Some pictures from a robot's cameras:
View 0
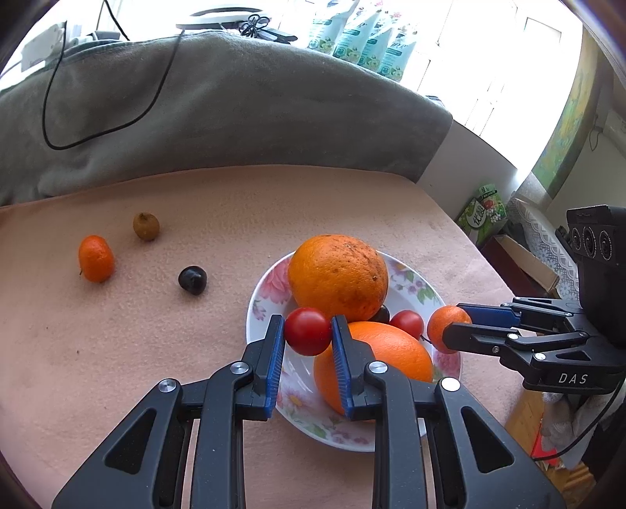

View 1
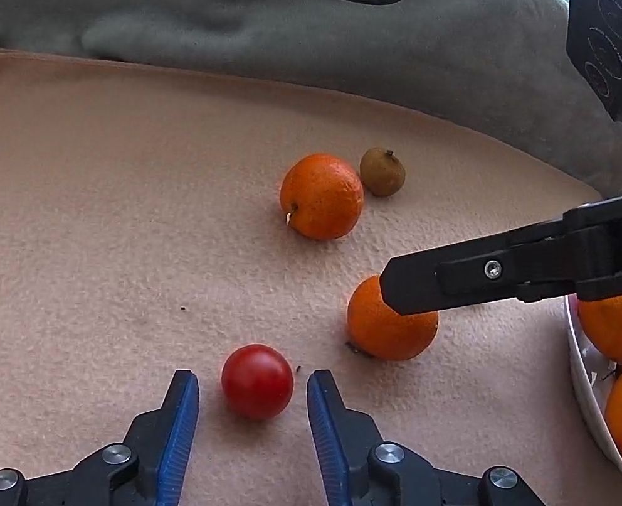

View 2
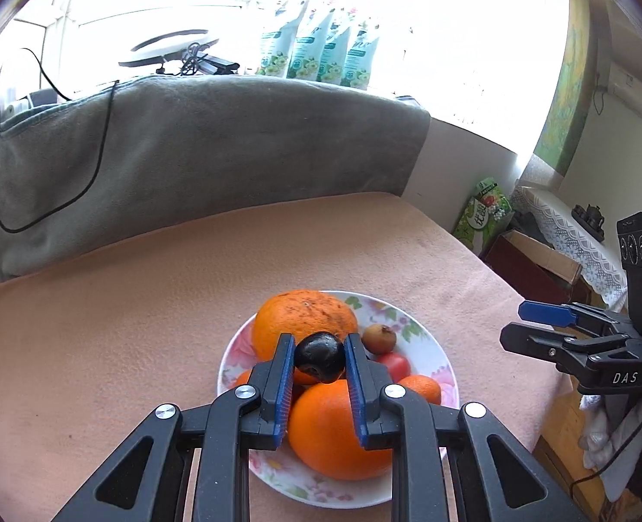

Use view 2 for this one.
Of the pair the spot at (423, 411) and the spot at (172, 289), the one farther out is the spot at (172, 289).
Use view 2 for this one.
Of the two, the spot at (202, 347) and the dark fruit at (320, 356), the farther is the spot at (202, 347).
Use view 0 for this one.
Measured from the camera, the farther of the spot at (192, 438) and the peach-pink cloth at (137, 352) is the peach-pink cloth at (137, 352).
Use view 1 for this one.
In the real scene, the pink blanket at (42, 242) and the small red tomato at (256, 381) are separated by 108 mm, point to point.
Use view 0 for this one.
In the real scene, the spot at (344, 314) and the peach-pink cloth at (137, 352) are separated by 153 mm, point to point.
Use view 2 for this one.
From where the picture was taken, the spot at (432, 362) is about 196 mm away.
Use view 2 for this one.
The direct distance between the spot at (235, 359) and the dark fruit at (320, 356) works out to 99 mm.
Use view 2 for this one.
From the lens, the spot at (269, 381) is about 82 mm away.
